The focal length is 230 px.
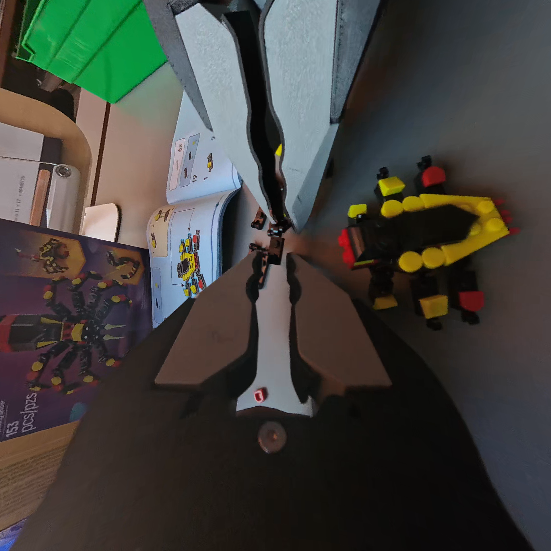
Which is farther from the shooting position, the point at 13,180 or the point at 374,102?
the point at 13,180

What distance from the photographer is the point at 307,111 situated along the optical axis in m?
0.09

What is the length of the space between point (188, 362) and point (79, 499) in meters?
0.03

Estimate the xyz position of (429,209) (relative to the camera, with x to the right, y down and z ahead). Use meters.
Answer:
(0.061, -0.026, 0.091)

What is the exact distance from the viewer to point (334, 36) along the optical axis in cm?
7.3

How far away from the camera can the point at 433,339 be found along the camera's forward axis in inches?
4.23

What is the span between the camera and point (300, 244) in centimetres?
15.2

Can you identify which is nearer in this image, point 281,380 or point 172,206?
point 281,380

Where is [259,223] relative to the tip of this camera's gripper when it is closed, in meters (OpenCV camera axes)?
(-0.011, -0.023, 0.016)

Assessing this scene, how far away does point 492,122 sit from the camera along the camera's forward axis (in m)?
0.10

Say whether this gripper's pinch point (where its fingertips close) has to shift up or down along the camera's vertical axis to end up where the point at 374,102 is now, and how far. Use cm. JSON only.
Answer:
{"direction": "up", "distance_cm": 8.7}

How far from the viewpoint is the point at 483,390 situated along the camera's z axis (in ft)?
0.32

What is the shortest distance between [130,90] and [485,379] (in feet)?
1.61

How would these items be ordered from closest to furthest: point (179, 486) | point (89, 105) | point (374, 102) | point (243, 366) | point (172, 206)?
1. point (179, 486)
2. point (243, 366)
3. point (374, 102)
4. point (172, 206)
5. point (89, 105)

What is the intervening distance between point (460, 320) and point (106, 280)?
0.26 meters

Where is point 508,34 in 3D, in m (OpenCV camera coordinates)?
(0.105, -0.109, 0.105)

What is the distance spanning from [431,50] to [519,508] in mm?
209

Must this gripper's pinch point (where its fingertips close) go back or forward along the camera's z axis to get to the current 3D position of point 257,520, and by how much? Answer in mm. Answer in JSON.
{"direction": "back", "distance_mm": 113}

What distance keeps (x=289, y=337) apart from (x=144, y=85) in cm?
38.9

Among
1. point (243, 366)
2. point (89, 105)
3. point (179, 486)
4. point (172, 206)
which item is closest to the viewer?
point (179, 486)

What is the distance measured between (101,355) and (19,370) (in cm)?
4.8

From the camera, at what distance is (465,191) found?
0.11 m

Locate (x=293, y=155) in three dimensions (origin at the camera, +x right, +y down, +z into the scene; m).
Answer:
(0.008, -0.054, 0.103)

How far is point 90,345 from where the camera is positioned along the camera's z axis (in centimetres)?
19.0

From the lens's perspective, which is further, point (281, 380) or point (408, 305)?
point (281, 380)

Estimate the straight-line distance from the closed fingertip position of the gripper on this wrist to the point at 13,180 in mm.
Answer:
268

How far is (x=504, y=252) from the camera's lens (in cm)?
9.7
